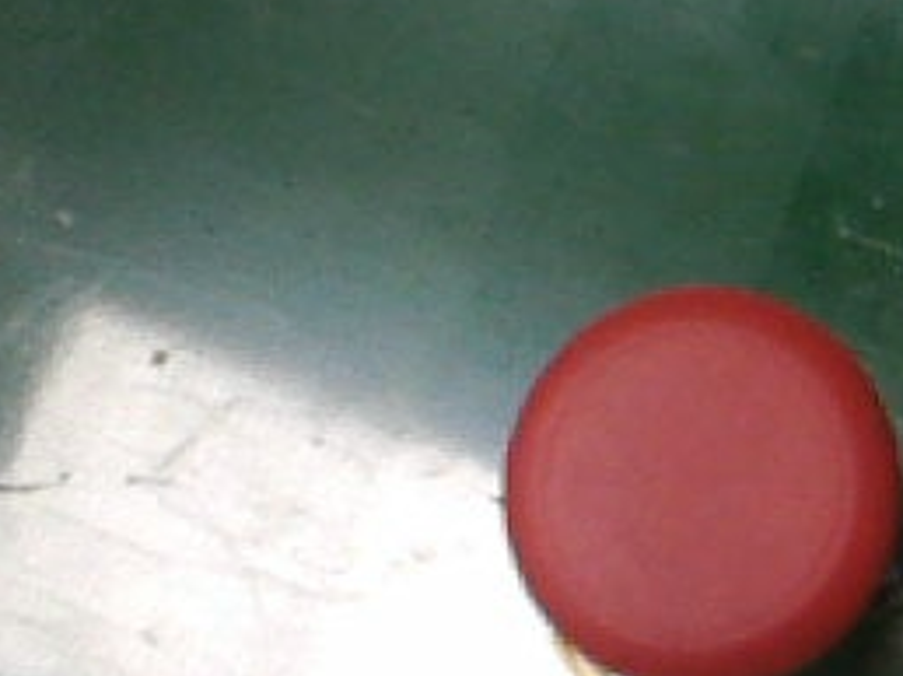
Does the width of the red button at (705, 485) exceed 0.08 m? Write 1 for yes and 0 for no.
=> 0
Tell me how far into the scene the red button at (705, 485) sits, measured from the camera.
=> 0.162 m
